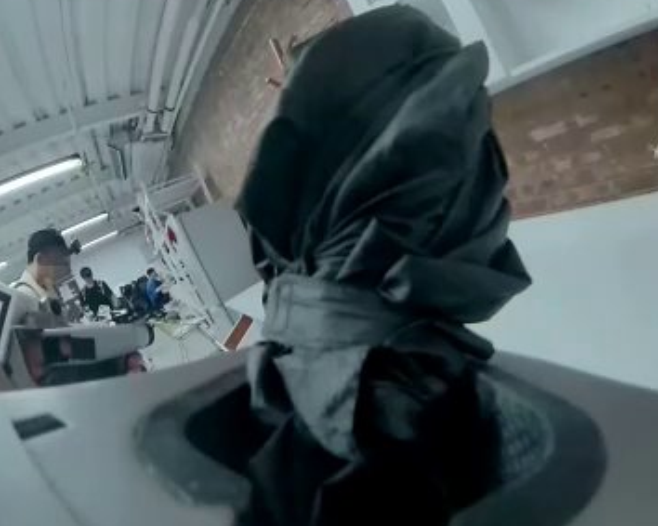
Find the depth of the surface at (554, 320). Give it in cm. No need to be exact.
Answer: The surface at (554, 320) sits about 48 cm away.
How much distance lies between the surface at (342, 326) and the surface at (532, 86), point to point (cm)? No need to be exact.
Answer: 96 cm or so.
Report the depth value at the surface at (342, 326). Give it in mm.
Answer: Around 81 mm.
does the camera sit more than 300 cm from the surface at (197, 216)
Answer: no
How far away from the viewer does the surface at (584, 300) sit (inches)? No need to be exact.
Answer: About 19 in from the camera.
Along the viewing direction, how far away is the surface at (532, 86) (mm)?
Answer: Its depth is about 606 mm.
